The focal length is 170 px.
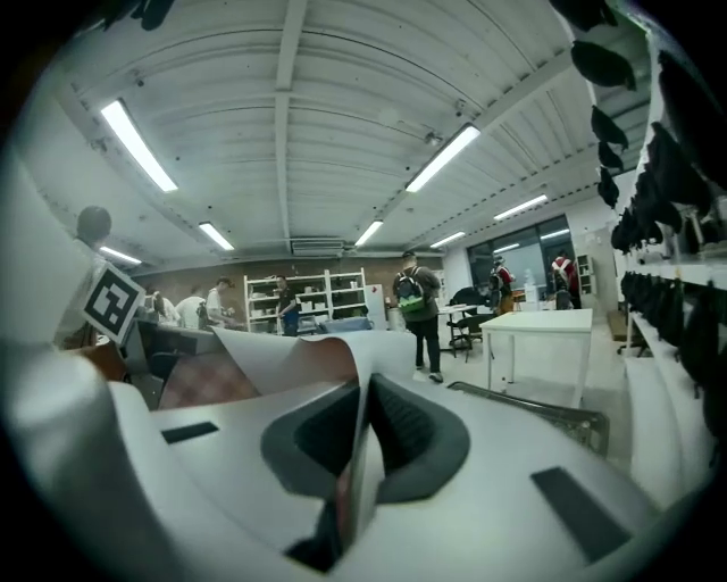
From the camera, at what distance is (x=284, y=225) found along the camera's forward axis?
9.476 feet

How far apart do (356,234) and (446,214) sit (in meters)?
2.242

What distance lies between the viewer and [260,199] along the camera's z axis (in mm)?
2239

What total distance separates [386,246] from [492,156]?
358.1 cm

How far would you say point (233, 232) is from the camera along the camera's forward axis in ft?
9.488

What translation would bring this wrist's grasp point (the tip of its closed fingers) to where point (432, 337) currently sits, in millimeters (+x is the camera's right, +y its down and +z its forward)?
(790, 528, 1961)

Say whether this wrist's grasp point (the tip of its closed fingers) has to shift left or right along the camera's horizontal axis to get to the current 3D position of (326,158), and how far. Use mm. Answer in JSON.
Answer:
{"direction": "left", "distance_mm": 550}

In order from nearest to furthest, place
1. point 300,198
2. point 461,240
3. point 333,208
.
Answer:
point 300,198, point 333,208, point 461,240

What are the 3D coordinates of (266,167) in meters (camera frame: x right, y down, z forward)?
(-1.323, -1.572, 1.689)

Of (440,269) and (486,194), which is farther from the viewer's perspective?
(440,269)

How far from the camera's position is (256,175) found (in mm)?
1758

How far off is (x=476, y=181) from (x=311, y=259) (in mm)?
4071

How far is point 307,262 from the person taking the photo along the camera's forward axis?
4311mm

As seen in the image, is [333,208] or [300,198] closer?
[300,198]

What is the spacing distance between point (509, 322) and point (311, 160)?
265.9 centimetres

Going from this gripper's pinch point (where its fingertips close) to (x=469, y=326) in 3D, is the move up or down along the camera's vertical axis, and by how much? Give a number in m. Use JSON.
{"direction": "down", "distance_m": 0.421}

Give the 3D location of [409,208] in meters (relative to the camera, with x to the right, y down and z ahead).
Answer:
(0.786, -1.679, 3.220)

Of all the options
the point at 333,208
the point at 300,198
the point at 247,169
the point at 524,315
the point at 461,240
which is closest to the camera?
the point at 524,315

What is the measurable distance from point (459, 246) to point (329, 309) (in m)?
4.143

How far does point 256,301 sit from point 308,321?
1400 millimetres

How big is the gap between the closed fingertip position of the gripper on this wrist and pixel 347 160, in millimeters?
2527

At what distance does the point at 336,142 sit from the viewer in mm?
1591

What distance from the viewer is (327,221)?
132.08 inches

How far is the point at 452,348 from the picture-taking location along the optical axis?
2.613m

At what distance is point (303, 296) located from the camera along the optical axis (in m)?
3.984

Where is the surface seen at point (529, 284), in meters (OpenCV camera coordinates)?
(4.065, -0.171, 3.427)

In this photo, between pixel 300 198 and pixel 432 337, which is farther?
pixel 300 198
